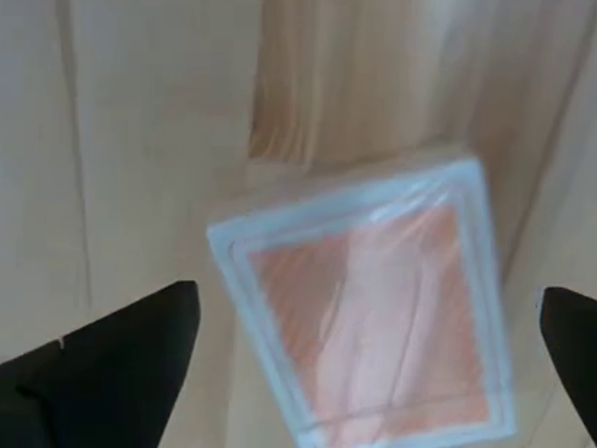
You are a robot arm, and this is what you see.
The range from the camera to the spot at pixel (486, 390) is 13 centimeters.
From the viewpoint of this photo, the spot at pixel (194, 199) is 13 centimeters away.
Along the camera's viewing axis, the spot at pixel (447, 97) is 12 centimeters out.
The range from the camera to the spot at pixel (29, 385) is 6 centimeters.
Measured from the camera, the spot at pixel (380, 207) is 11 centimeters away.
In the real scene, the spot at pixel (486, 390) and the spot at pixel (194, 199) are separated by 10 centimeters, point to point.
